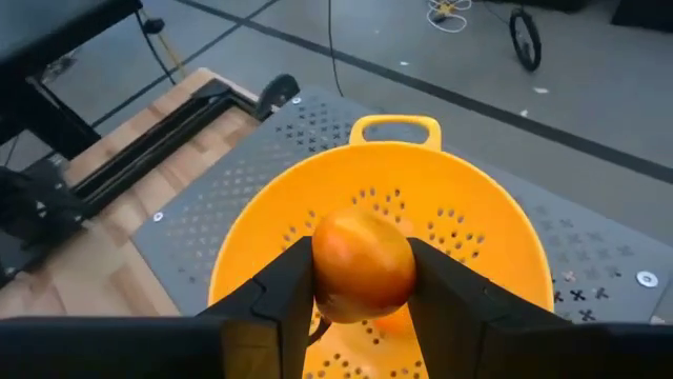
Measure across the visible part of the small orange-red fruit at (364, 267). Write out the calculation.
Actual span ≈ 2.8 cm
Edges: (360, 210), (368, 318)
Apparent span = √((368 − 360)² + (318 − 210)²) = 108 px
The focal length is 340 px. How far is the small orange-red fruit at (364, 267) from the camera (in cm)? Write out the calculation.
Depth = focal length × actual span ÷ apparent span = 340 × 2.8 ÷ 108 = 8.8 cm
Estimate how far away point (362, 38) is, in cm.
227.2
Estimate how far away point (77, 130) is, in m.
0.850
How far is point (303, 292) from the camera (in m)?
0.075
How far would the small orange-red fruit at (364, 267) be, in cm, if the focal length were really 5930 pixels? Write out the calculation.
Depth = focal length × actual span ÷ apparent span = 5930 × 2.8 ÷ 108 = 153.7 cm
